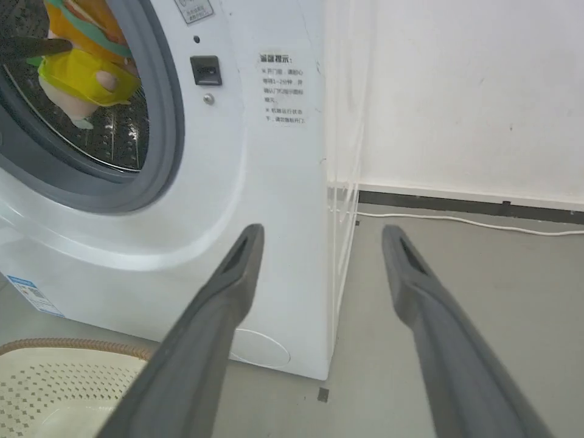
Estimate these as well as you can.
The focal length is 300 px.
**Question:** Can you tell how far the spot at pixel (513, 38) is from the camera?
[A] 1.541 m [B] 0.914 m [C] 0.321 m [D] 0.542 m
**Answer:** [D]

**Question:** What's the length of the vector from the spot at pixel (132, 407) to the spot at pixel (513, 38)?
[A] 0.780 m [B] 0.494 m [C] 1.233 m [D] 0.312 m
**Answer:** [A]

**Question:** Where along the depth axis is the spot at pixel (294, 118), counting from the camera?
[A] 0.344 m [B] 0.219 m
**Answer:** [B]

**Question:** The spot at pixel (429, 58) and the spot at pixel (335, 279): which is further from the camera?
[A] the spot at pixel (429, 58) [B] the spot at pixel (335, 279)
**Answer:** [A]

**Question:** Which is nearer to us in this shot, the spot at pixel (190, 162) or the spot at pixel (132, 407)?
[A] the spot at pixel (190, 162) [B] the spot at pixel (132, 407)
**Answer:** [B]

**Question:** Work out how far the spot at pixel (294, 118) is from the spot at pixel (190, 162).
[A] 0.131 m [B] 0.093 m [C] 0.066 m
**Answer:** [A]

